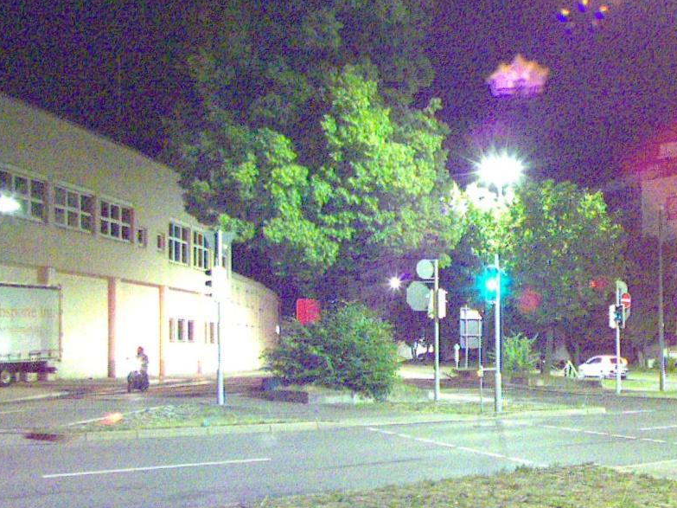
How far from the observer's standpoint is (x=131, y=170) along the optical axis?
46.3 meters

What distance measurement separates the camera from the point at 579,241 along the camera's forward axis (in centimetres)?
3877

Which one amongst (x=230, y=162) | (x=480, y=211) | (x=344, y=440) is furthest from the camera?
(x=480, y=211)

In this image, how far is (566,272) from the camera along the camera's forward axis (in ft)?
131

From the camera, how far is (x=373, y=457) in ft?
35.5

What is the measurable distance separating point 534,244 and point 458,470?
3125cm

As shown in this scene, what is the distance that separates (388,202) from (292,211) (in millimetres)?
2616

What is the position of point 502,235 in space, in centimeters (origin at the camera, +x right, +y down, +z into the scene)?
(790, -82, 4108)

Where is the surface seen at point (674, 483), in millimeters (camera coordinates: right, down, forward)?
(3262, 2127, 8014)

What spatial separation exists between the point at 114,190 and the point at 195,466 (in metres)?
36.4

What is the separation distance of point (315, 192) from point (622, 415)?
9.62 meters

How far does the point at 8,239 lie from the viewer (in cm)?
3641

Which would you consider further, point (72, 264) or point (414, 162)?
point (72, 264)

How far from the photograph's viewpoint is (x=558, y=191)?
3996 centimetres

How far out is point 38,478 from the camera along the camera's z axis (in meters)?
8.86

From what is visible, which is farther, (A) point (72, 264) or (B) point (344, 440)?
(A) point (72, 264)

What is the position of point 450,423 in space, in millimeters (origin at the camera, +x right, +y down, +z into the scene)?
(2103, 3070, 15751)

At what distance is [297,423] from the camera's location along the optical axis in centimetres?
1560

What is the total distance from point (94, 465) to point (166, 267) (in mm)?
40613

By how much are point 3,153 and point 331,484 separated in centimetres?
3161

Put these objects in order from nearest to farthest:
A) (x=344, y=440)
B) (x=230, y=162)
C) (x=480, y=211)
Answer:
(x=344, y=440) < (x=230, y=162) < (x=480, y=211)

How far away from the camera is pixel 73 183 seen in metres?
41.4

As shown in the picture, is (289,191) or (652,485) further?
(289,191)
